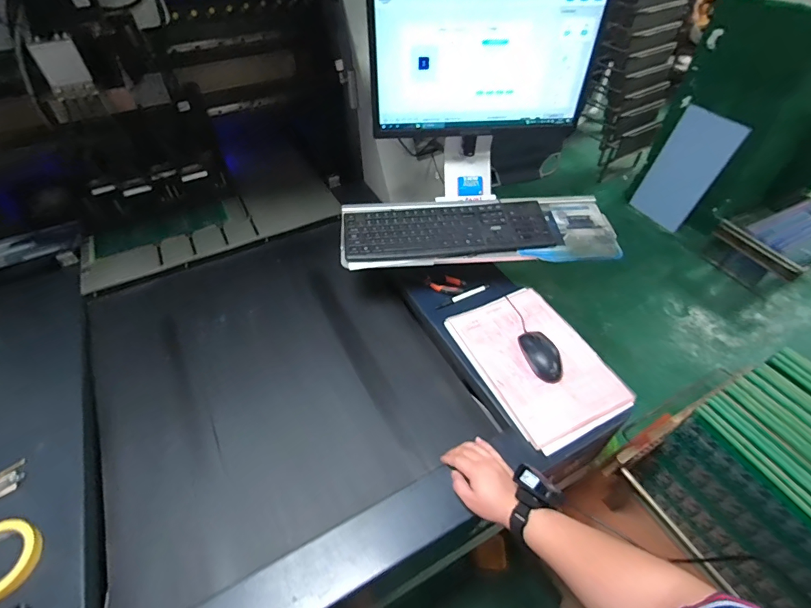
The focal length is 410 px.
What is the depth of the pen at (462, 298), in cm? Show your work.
Opposite edges: (436, 307), (489, 286)
True span across the view ≈ 12.9 cm
Span in the image = √((489 - 436)² + (307 - 286)²) = 57 px
Depth = focal length · true span / span in the image = 410 · 12.9 / 57 = 92.8 cm
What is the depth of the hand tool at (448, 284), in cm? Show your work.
Opposite edges: (425, 280), (464, 288)
True span across the view ≈ 9.3 cm
Span in the image = √((464 - 425)² + (288 - 280)²) = 40 px
Depth = focal length · true span / span in the image = 410 · 9.3 / 40 = 95.3 cm
